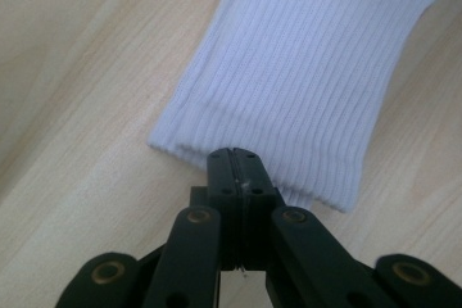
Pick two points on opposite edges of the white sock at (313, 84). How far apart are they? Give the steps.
True size ≈ 7.9 cm
Edges: (201, 41), (379, 109)
Apparent size = √((379 − 201)² + (109 − 41)²) = 191 px
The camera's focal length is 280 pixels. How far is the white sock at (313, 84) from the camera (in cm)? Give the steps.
Depth = focal length × true size / apparent size = 280 × 7.9 / 191 = 11.6 cm
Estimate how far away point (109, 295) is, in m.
0.042
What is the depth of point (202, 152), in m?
0.105
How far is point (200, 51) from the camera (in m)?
0.121
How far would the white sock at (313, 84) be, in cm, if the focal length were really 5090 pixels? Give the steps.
Depth = focal length × true size / apparent size = 5090 × 7.9 / 191 = 210.5 cm
